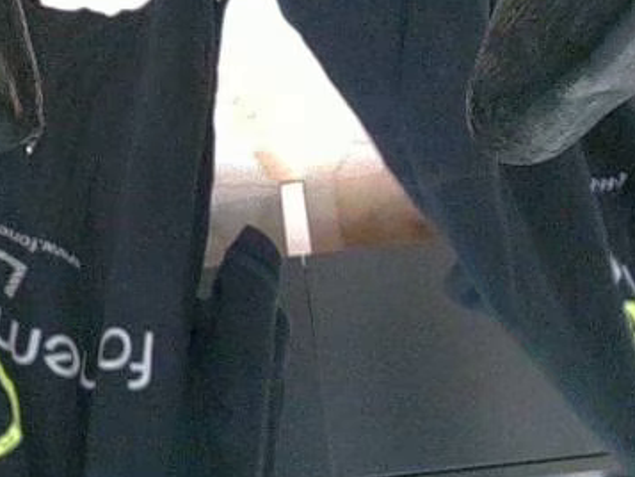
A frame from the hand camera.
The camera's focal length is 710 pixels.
Q1. Depth to the spot at (22, 121), please.
[A] 0.058 m [B] 0.036 m [C] 0.093 m [D] 0.022 m
A1. [C] 0.093 m

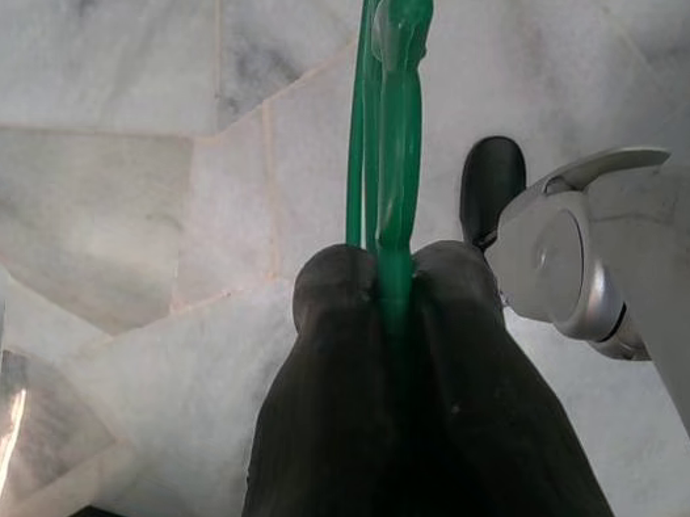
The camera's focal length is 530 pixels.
Q2. Depth to the spot at (673, 197), please.
[A] 0.114 m [B] 0.190 m
A2. [B] 0.190 m

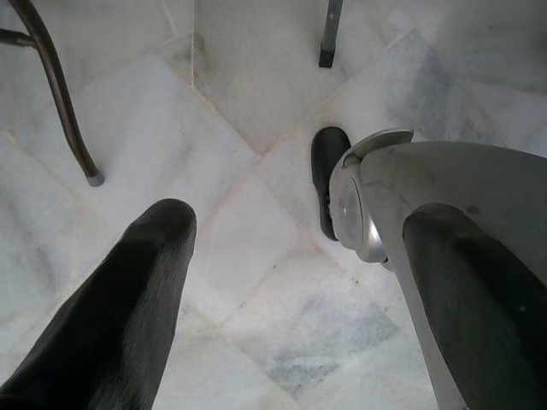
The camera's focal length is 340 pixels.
Q3. Depth to the spot at (163, 244), please.
[A] 0.135 m [B] 0.075 m
A3. [B] 0.075 m

